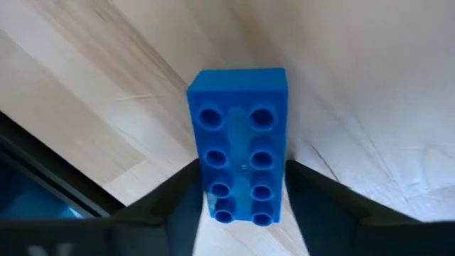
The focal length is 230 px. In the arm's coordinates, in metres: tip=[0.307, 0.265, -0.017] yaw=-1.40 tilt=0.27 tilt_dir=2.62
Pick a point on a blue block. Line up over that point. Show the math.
Blue block: at (237, 97)
Going straight down, the gripper lands at: (248, 166)
Offset right in the image: about -0.003 m
Offset up in the image: about 0.045 m
Image right, in the arm's axes = (cos(yaw), sin(yaw)) = (cos(-1.40), sin(-1.40)) = (0.170, -0.985)
Image up, in the arm's axes = (-sin(yaw), cos(yaw)) = (0.985, 0.170)
Move = offset right * image right + offset up * image up = -0.003 * (0.170, -0.985) + 0.045 * (0.985, 0.170) = (0.044, 0.011) m
Target = tip + move = (0.307, 0.265) + (0.044, 0.011) = (0.351, 0.276) m
Length of the move = sqrt(0.044^2 + 0.011^2) = 0.045 m
Lined up before the move (within 0.02 m)? 0.045 >= 0.02, so no
